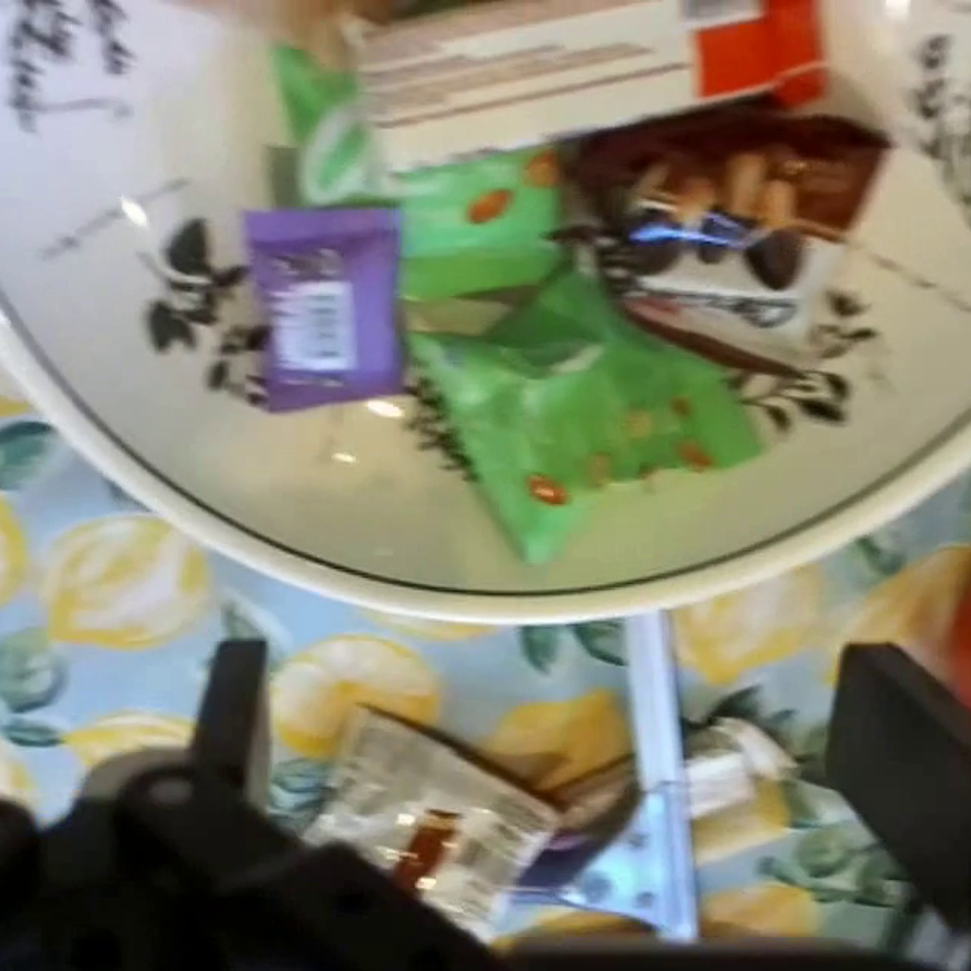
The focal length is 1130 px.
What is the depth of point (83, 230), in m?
0.340
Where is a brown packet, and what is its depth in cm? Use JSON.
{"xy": [723, 187], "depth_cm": 31.6}
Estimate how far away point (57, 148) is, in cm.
32.7
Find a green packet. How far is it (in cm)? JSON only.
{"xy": [477, 205], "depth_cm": 33.5}
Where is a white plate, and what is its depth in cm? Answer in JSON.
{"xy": [59, 198], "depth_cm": 33.2}
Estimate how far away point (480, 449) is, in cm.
36.5
